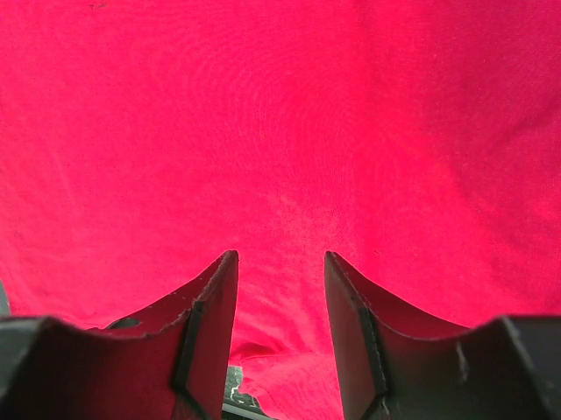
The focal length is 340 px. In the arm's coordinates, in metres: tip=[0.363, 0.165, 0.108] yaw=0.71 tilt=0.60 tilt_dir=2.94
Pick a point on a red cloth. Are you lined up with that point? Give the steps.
Red cloth: at (382, 133)
Where the gripper would land if it went straight down: (335, 190)
Error right in the image: about 0.027 m
Error up in the image: about 0.040 m
Image right, in the arm's axes = (cos(yaw), sin(yaw)) = (cos(0.71), sin(0.71)) = (0.758, 0.652)
Image up, in the arm's axes = (-sin(yaw), cos(yaw)) = (-0.652, 0.758)
Move = error right * image right + error up * image up = 0.027 * (0.758, 0.652) + 0.040 * (-0.652, 0.758) = (-0.006, 0.048) m
New position = tip + move = (0.363, 0.165) + (-0.006, 0.048) = (0.357, 0.213) m
Length of the move = sqrt((-0.006)^2 + 0.048^2) = 0.048 m
Lined up (within 0.02 m)? 0.048 >= 0.02, so no
